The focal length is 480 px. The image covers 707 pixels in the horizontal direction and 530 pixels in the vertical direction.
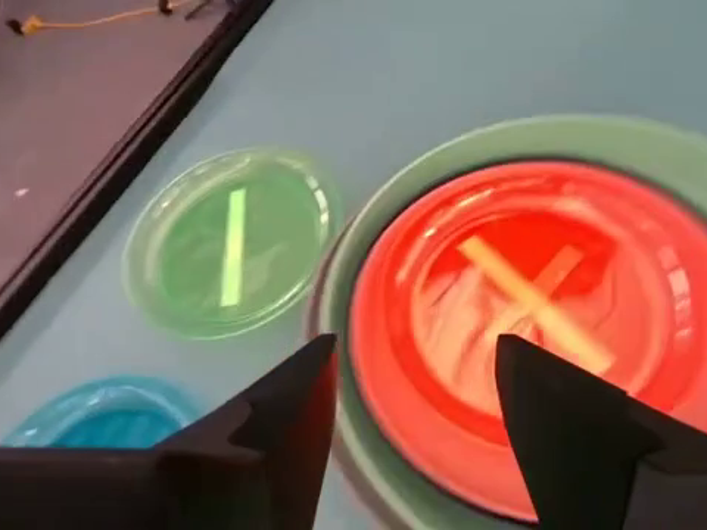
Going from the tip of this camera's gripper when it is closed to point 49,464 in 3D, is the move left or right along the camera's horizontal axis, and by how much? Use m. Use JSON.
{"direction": "left", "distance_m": 0.036}

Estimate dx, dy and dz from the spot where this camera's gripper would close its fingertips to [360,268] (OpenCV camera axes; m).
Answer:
(-0.010, -0.018, 0.164)

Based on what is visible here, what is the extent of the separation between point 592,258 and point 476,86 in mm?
185

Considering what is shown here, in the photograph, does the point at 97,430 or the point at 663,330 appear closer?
the point at 663,330

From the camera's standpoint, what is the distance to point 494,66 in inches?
14.94

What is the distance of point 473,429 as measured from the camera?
8.73 inches

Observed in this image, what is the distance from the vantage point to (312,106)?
1.325 feet

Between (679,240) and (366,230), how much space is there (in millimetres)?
166

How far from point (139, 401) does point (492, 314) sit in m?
0.223

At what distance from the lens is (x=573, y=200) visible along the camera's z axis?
260mm

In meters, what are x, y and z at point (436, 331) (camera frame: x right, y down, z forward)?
(0.044, 0.036, 0.252)

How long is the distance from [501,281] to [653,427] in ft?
0.670

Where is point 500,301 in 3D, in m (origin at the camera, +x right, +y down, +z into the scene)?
(0.080, 0.020, 0.257)

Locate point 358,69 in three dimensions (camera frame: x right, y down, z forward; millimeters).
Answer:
(5, -169, 415)

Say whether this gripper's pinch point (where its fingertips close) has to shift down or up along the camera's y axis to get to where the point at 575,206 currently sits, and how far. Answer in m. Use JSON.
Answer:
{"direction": "up", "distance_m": 0.052}

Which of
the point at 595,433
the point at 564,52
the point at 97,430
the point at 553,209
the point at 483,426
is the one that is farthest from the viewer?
the point at 564,52

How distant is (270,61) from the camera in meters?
0.450

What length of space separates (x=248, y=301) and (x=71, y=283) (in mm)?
150

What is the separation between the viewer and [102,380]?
0.317 meters

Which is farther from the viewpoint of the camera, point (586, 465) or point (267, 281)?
point (267, 281)

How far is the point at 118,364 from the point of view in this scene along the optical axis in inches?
12.66

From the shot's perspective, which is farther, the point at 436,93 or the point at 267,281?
the point at 436,93

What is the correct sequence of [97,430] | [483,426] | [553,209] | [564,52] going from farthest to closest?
[564,52]
[97,430]
[553,209]
[483,426]

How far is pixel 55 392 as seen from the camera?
321mm

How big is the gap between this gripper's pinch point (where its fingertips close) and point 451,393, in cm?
13.6

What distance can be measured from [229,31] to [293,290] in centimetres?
31.0

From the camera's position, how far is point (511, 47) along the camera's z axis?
38.6cm
